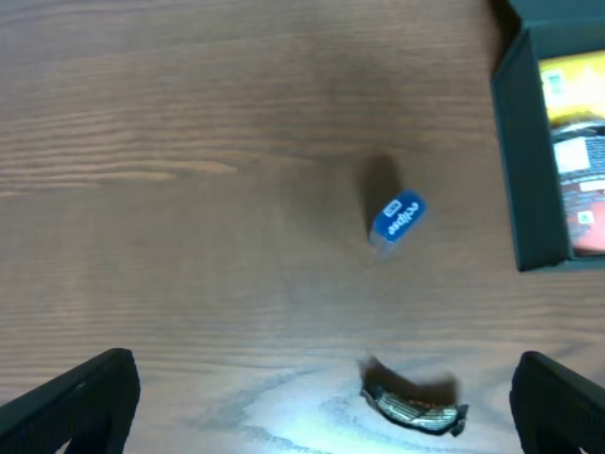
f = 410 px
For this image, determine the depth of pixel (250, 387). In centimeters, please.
34.8 centimeters from the camera.

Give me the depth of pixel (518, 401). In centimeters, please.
The depth is 8.9 centimeters.

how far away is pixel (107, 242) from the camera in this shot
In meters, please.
0.388 meters.

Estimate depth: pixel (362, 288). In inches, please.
13.9 inches from the camera.

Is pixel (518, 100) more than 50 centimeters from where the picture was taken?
No.

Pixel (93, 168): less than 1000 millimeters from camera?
Yes.

